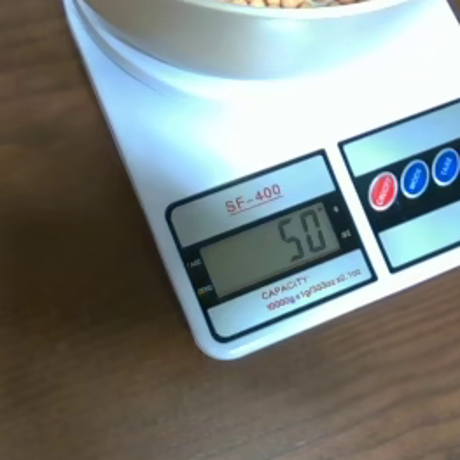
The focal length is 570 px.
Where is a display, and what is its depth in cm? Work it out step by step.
Position in the image: (291, 240)
Edges: (208, 273), (331, 224)
Size in pixels = √((331 − 208)² + (273 − 224)²) = 132 px
Actual size ≈ 5.1 cm
Distance from the camera = focal length × actual size ÷ size in pixels = 570 × 5.1 ÷ 132 = 22.0 cm
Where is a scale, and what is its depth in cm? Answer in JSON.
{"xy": [334, 181], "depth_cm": 22.1}
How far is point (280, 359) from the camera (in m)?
0.225
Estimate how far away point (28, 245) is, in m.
0.227
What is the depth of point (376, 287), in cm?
21.9
